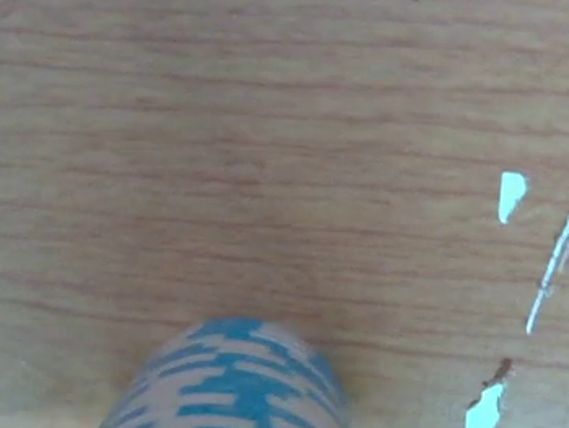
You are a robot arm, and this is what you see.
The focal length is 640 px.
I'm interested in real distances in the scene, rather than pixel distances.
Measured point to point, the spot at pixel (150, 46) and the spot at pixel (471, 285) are 0.067 metres apart.
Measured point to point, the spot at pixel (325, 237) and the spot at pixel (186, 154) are 0.027 metres apart.
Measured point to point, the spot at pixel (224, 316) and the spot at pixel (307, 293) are 0.015 metres apart.
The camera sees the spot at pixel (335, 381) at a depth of 0.107 metres.
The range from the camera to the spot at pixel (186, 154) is 0.109 metres.
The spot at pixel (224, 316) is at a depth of 0.110 metres.
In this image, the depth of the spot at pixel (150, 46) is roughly 0.108 metres.
